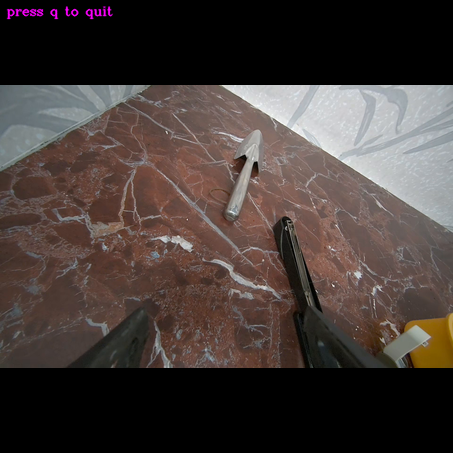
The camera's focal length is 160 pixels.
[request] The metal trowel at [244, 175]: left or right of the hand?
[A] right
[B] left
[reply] A
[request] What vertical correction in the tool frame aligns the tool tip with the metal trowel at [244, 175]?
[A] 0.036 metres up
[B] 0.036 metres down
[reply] A
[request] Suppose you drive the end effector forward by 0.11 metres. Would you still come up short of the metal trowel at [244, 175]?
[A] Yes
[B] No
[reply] A
